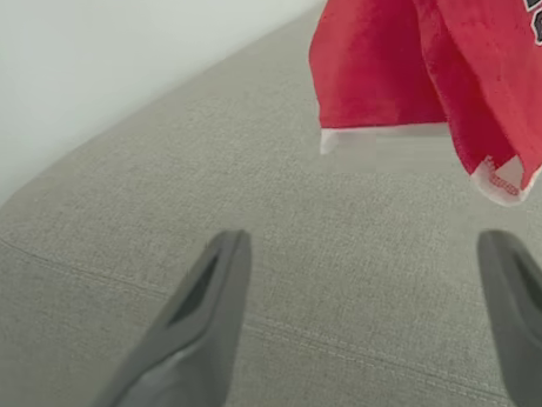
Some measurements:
The 3D distance between the surface at [292, 159] and the surface at [61, 185] comes to 195mm.
Along the camera's viewing axis, the surface at [111, 306] is 447mm out.
The surface at [212, 178] lies at roughly 497mm from the camera.
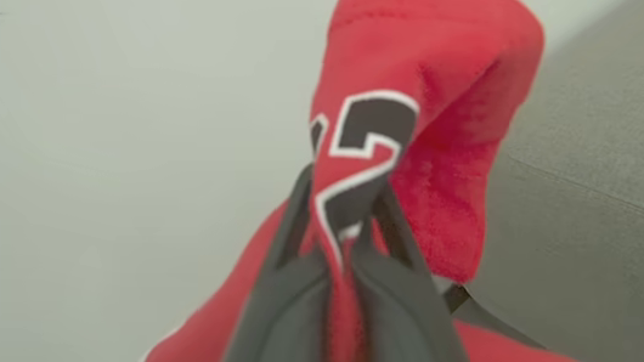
The 3D distance between the surface at [86, 201] and the surface at [62, 67] comes to 109mm.
Along the camera's viewing axis, the surface at [625, 80] is 604mm out.
The surface at [575, 345] lies at roughly 623mm from the camera.
